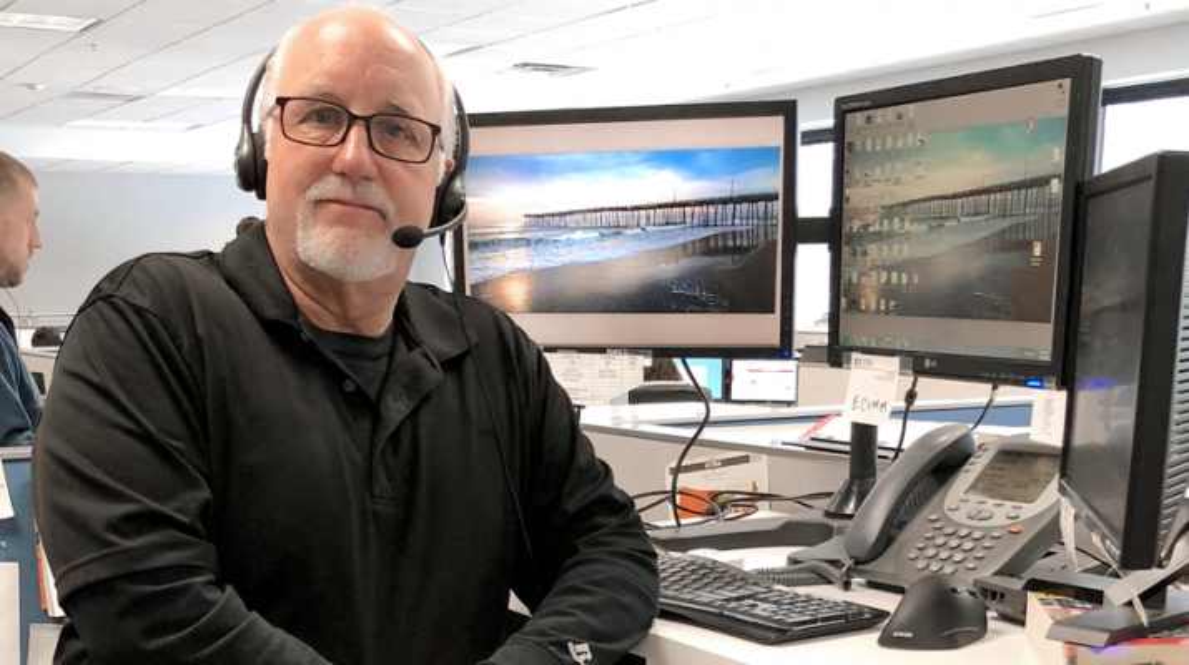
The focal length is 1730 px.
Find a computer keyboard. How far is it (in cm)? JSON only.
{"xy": [752, 604], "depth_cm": 185.7}
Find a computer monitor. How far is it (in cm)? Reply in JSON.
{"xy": [636, 228], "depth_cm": 232.2}
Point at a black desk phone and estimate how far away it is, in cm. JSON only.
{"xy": [958, 511], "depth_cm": 199.3}
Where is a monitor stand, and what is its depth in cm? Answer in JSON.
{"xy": [794, 524], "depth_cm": 222.0}
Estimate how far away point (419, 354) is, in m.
1.956
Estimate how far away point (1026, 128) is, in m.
1.965
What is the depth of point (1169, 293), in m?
1.548
